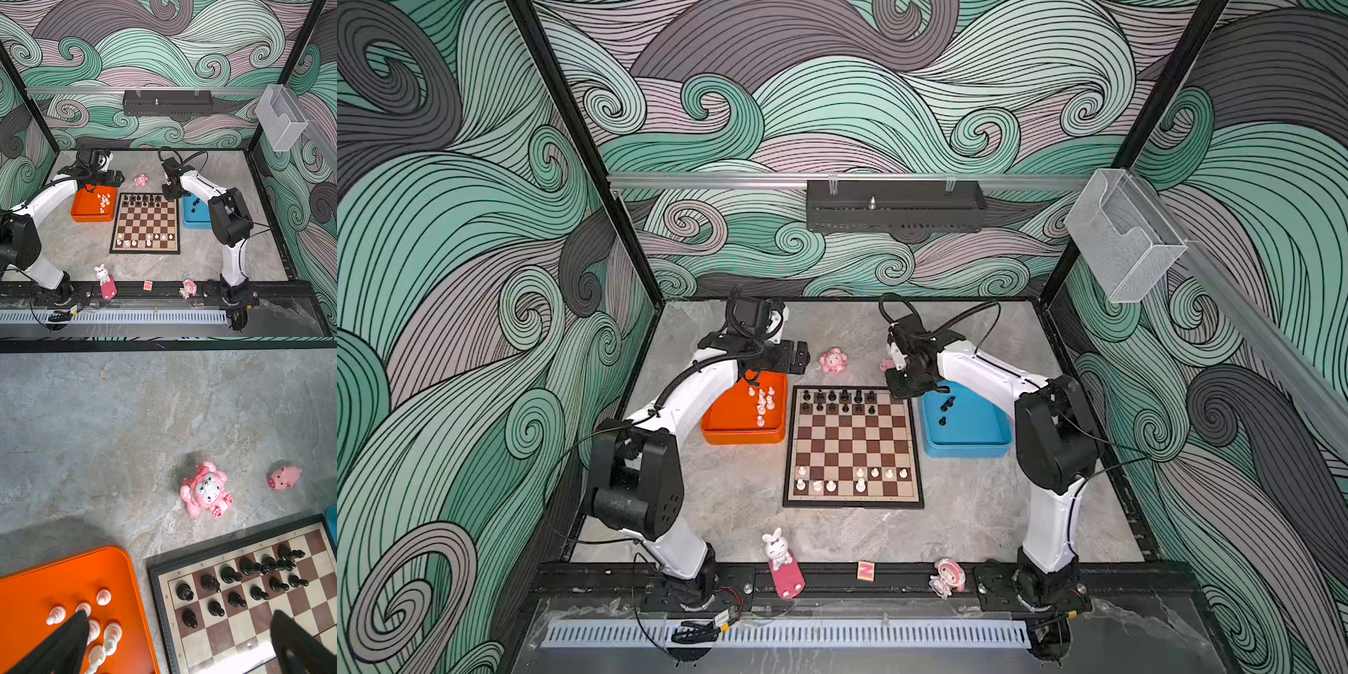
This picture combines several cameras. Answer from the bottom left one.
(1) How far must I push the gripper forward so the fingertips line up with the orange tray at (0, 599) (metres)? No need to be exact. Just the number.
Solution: 0.08
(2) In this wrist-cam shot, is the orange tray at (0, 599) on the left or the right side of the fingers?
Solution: left
